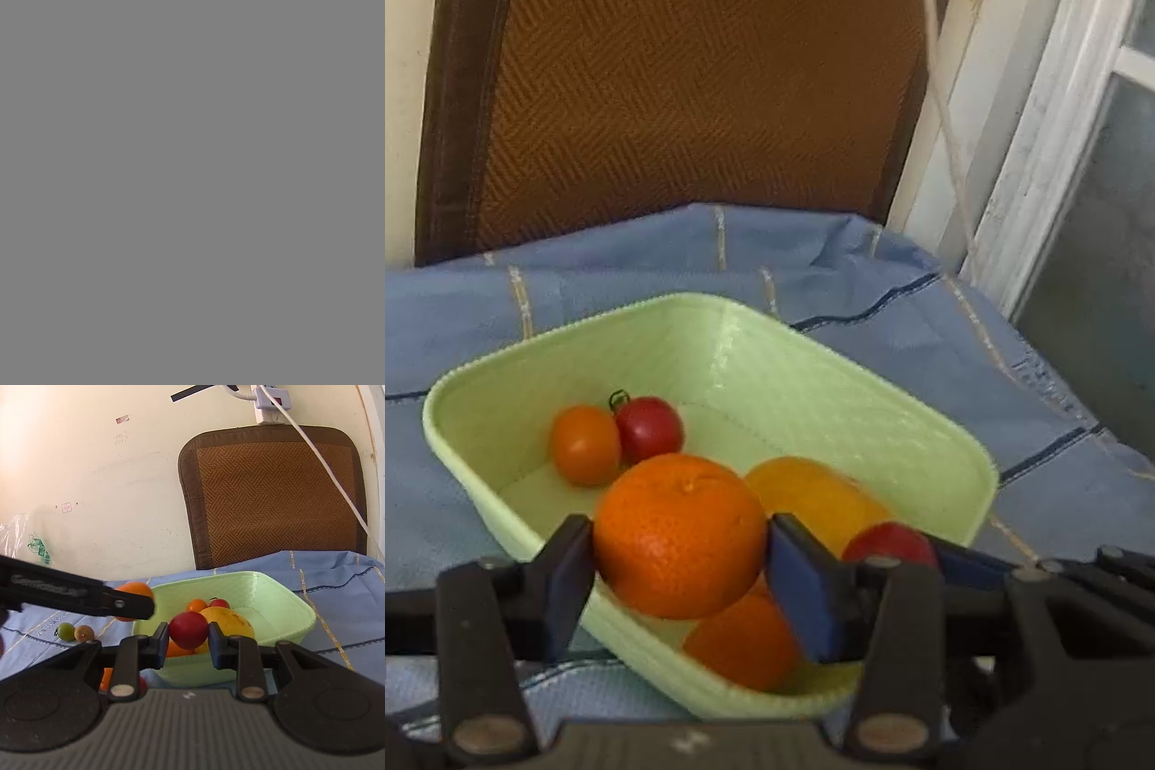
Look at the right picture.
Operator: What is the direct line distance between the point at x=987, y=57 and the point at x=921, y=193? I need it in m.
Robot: Around 0.139 m
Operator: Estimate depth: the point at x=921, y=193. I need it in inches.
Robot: Around 23.2 in
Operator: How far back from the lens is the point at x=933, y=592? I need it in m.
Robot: Around 0.096 m
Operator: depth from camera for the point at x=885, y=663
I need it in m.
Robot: Around 0.075 m
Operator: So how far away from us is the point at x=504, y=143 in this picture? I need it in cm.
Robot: Around 33.1 cm
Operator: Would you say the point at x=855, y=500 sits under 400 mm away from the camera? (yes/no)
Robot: Yes
